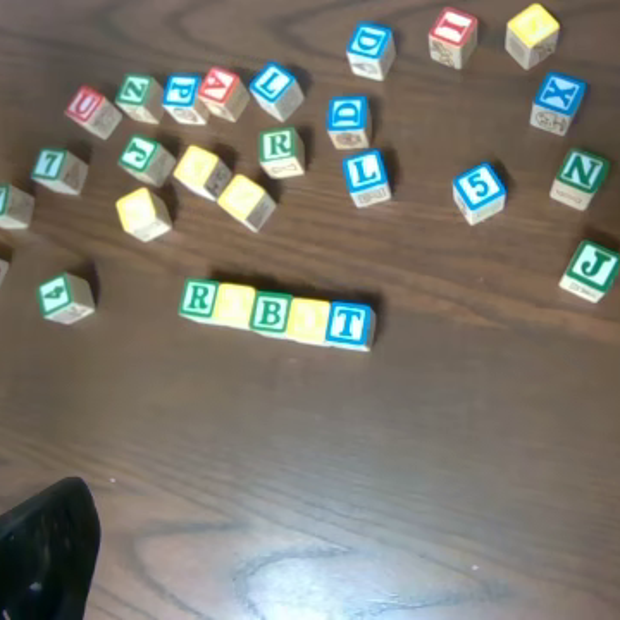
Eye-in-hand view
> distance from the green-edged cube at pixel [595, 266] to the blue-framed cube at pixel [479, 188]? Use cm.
9.9 cm.
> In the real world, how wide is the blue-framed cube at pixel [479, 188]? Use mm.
36 mm.
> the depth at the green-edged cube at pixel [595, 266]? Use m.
0.387 m.
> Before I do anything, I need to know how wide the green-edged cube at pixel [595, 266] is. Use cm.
3.1 cm.
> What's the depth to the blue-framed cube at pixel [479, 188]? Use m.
0.414 m.
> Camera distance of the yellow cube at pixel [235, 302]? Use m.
0.430 m.
